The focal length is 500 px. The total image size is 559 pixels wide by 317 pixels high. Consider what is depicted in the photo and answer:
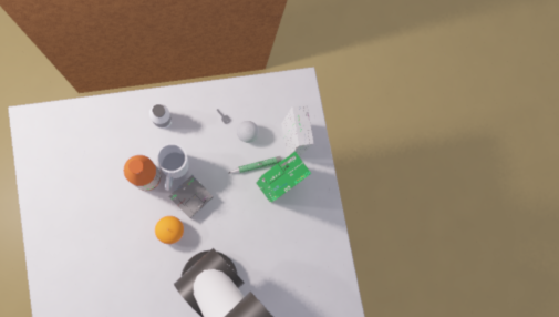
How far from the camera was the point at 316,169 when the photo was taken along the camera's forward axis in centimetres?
130.9

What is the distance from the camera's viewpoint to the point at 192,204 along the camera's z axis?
1.221 m

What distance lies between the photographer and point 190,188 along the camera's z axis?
1226 mm

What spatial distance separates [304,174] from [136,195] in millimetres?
424

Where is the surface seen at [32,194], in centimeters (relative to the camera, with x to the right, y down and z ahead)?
(-58.7, 8.6, 120.5)

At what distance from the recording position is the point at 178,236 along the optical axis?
1.186 m

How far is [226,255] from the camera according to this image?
1.212 meters

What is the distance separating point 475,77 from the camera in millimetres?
2365

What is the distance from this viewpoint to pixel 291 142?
121.2cm

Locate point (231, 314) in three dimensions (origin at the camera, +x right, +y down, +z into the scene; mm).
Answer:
(-71, 232, 748)

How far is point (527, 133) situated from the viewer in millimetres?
2355

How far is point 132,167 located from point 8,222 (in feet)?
3.960

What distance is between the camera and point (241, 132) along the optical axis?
1.246m

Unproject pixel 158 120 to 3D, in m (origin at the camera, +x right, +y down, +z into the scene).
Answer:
(-0.287, -0.091, 1.197)
